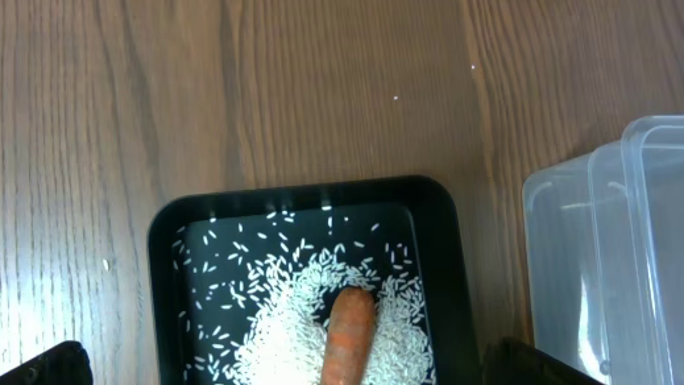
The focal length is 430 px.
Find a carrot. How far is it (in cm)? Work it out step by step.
Pixel: (353, 309)
Opposite edges: (323, 366), (362, 372)
Apparent size = √((362 - 323)² + (372 - 366)²) = 39 px
Actual size ≈ 2.5 cm
Distance from the camera = focal length × actual size / apparent size = 430 × 2.5 / 39 = 27.6 cm
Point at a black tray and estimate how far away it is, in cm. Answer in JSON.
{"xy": [406, 203], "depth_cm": 30.0}
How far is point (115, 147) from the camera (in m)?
0.28
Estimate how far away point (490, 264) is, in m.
0.32
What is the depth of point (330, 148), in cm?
30.4
